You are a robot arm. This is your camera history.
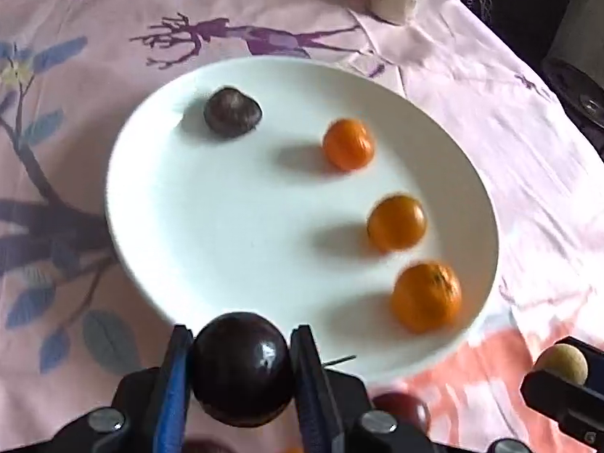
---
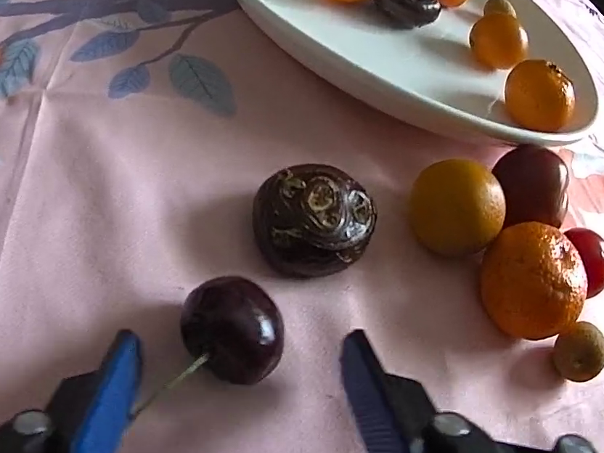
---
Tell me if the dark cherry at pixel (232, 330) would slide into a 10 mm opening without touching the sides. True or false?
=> false
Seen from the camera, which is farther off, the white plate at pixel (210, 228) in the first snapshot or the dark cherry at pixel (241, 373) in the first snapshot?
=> the white plate
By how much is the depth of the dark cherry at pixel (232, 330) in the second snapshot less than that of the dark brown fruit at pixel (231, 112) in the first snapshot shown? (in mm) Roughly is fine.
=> 192 mm
